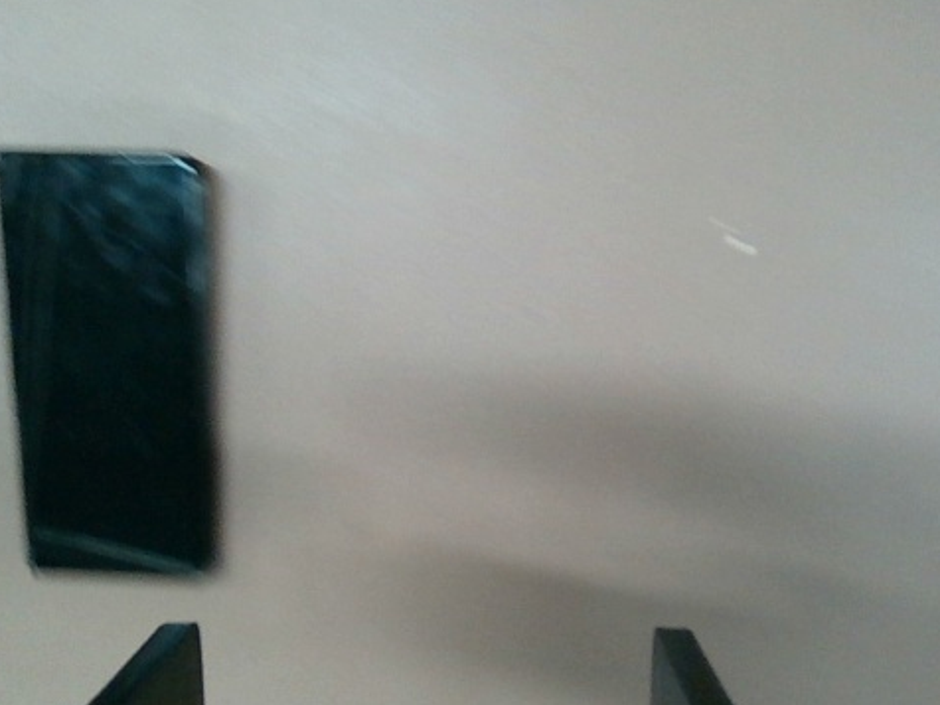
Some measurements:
Q1. The black phone near (105, 228) is the target. How far do I shift sideways and vertically to align? (in centimetres) Roughly is fine. Just the number. Use signs: + is right and down.
A1. -12, -10

Q2. Give the depth of the black phone near (105, 228) relative to the camera. (in centimetres) Roughly is fine. Just the number.
A2. 27

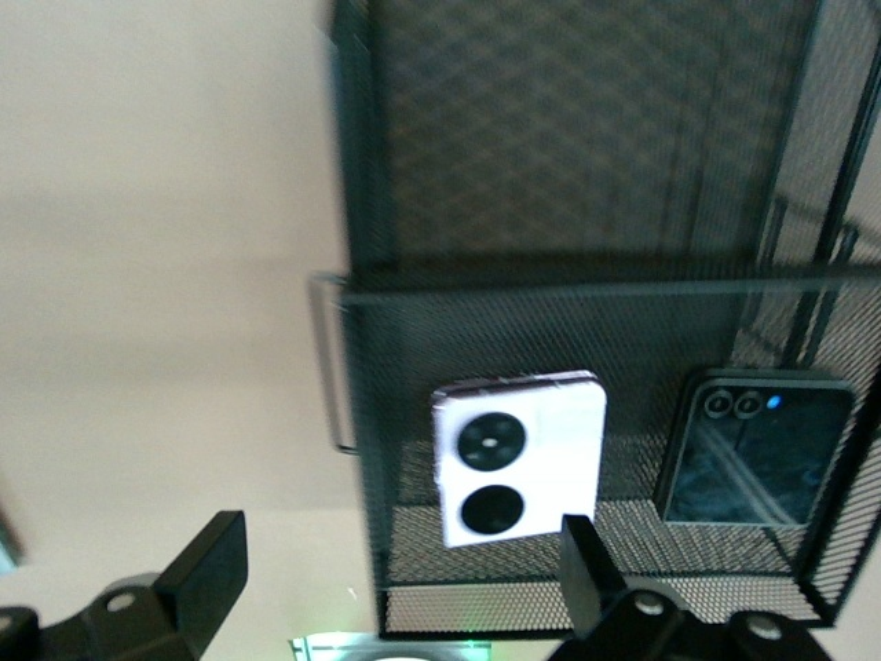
Q3. The black phone near (757, 433) is the target. How far do I shift sideways and vertically to align? (in centimetres) Roughly is fine. Just the number. Use signs: + is right and down.
A3. 16, 0

Q4. Give the depth of the black phone near (757, 433) relative to the camera. (in centimetres) Roughly is fine. Just the number.
A4. 24

